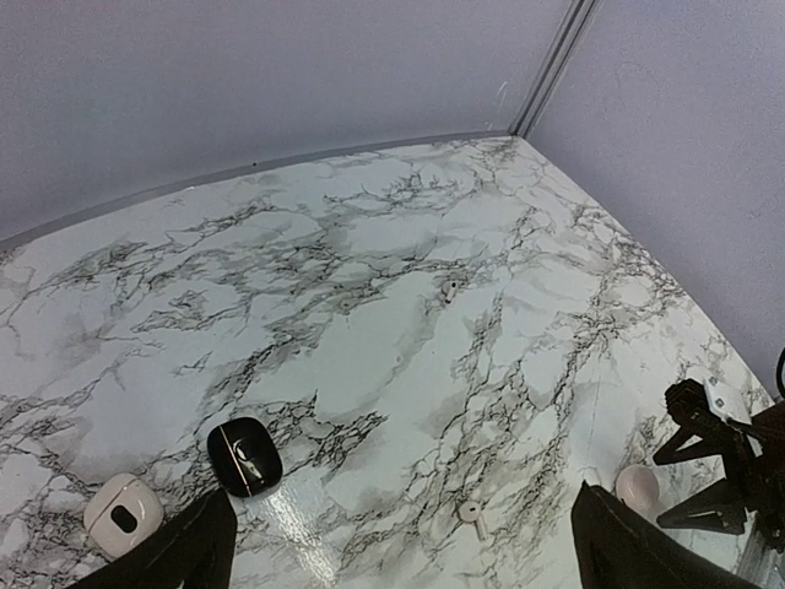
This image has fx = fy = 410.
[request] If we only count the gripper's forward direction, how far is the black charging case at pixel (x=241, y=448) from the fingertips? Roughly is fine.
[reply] Approx. 120mm
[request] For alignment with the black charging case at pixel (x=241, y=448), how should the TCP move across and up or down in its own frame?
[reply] 105mm left, 100mm down
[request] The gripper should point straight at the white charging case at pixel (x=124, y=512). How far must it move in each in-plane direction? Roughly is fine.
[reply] 171mm left, 110mm down
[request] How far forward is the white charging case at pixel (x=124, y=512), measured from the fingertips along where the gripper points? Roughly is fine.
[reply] Approx. 59mm
